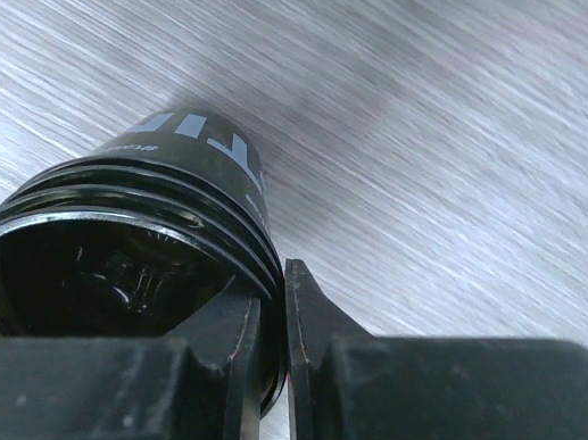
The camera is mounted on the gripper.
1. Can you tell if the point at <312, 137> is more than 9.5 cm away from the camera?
Yes.
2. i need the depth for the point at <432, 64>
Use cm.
19.4
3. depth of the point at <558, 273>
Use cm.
21.1
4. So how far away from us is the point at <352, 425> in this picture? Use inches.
1.4
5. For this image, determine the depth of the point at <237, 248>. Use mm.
105
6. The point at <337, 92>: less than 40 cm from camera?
Yes.
